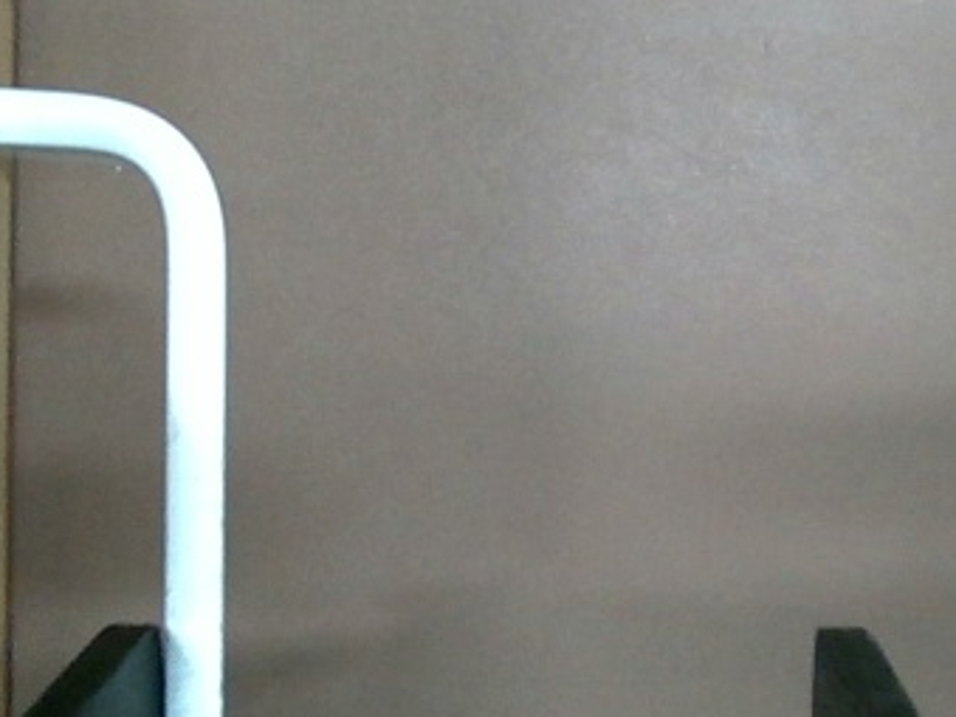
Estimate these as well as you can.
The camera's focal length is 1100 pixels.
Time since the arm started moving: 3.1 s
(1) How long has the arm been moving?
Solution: 3.1 s
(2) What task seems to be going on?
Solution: The gripper may be lining up to grasp or pull a white bar that looks like a handle.
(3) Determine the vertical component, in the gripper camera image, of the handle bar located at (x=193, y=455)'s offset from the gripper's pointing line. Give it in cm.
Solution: 4.5 cm up
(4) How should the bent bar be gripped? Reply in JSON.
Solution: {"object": "bent white bar", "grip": "close the fingers on either side of the straight section", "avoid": "gripping on the curved corner"}
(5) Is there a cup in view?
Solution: No, there isn't.
